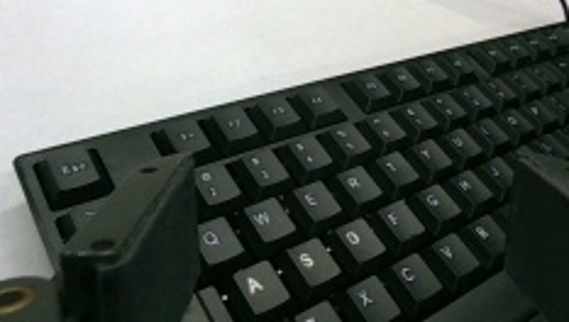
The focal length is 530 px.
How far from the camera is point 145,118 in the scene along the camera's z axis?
0.218m

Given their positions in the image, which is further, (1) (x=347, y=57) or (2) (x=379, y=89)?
(1) (x=347, y=57)

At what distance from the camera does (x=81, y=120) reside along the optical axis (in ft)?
0.692

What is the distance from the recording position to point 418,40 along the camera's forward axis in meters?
0.306

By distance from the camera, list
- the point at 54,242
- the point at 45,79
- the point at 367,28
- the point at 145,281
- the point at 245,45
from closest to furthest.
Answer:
the point at 145,281
the point at 54,242
the point at 45,79
the point at 245,45
the point at 367,28

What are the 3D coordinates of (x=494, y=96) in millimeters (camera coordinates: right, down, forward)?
(99, -30, 243)

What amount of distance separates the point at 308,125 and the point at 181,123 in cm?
5.0

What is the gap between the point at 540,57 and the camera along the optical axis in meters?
0.284

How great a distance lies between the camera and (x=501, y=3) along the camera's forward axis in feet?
1.189

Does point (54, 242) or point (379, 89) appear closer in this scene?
point (54, 242)

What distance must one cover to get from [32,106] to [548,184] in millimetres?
191

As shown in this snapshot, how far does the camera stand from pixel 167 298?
8.8cm

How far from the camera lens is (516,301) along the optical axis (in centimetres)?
17.2

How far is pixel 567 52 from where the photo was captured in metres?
0.296

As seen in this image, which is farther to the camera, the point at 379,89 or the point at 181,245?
the point at 379,89

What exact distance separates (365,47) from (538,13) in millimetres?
161

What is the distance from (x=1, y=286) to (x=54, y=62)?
0.178m

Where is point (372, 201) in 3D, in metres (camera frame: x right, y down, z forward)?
(0.031, 0.014, 0.186)

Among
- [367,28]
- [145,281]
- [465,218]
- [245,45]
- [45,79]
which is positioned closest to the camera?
[145,281]

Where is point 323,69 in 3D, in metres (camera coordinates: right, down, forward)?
(0.020, -0.046, 0.267)

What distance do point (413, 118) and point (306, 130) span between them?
1.86 inches

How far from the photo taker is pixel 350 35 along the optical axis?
29.4cm
